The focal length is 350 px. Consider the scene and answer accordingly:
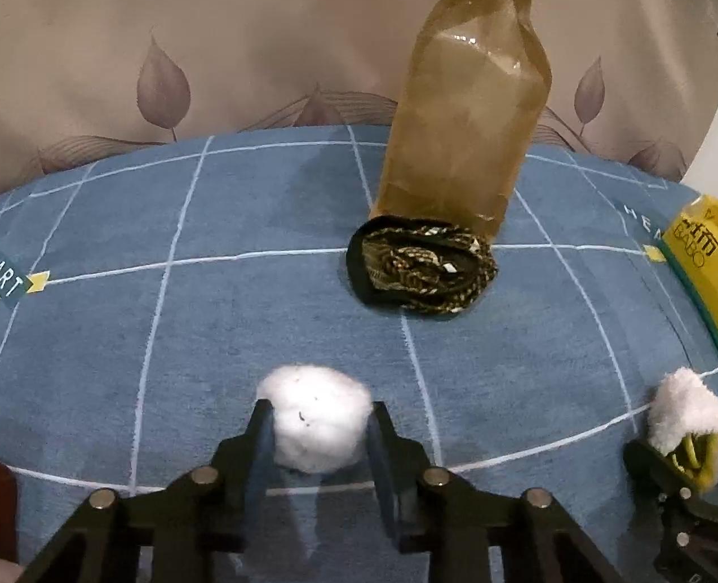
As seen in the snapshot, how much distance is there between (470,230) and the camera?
184mm

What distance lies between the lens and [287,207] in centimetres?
21.4

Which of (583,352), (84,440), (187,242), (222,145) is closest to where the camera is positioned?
(84,440)

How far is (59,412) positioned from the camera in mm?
113

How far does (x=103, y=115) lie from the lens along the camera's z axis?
8.96 inches

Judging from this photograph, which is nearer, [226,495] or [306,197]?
[226,495]

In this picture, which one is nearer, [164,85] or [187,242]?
[187,242]

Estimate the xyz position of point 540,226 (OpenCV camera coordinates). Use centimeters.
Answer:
(13.5, -4.9, 22.8)

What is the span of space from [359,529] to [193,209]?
0.209 m

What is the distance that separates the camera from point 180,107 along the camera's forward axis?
0.836 ft

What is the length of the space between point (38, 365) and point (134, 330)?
0.069 m

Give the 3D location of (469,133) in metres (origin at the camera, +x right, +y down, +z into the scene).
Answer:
(0.054, -0.075, 0.146)

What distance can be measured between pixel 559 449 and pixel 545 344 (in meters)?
0.057

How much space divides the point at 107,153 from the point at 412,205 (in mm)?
299

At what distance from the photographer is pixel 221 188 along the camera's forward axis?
222mm

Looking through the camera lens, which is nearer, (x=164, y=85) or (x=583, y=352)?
(x=583, y=352)

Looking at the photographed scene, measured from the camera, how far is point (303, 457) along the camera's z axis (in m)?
0.105

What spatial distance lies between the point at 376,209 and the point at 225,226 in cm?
9.2

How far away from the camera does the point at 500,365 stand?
0.509 feet

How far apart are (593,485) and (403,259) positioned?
14.8 centimetres

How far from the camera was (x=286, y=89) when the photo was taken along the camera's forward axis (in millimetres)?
268

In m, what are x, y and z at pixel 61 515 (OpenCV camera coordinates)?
(-0.127, 0.096, 0.083)

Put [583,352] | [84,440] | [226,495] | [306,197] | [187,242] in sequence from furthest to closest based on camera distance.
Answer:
[306,197] → [187,242] → [583,352] → [84,440] → [226,495]
